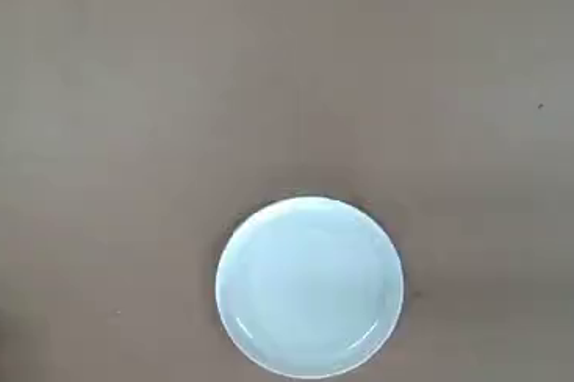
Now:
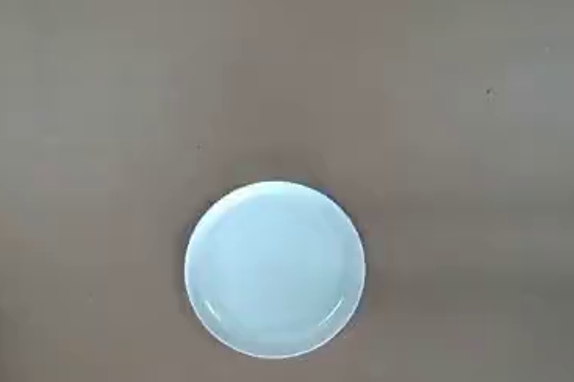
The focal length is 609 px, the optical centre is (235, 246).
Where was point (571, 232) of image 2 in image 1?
out of view
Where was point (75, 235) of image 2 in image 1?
[106, 246]
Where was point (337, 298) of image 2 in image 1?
[373, 319]
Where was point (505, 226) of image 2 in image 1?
[555, 248]
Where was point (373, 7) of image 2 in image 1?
[419, 16]
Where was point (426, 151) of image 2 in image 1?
[472, 168]
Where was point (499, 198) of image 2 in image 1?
[549, 219]
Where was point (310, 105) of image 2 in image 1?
[350, 118]
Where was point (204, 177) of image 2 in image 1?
[238, 190]
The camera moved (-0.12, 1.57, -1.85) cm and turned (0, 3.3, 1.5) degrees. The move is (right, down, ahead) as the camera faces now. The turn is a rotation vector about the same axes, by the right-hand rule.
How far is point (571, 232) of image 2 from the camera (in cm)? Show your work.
Match in image 1: out of view, so can't triangulate
Estimated depth ≈ 63.8 cm
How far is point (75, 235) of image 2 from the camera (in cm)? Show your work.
Match in image 1: (106, 246)
Lens distortion: small
With the camera's turn undone = (106, 246) rotated by (0, -3.3, -1.5) degrees = (69, 250)
Parallax in y = 250 - 235 = 15 px
Pixels from centre = 250 - 246 = 4 px
Depth = (focal length * move down - pixels from centre * move ahead) / parallax = (609 * 1.57 - 4 * (-1.85)) / 15 = (956.13 - (-7.4)) / 15 = 963.53 / 15 = 64.2 cm
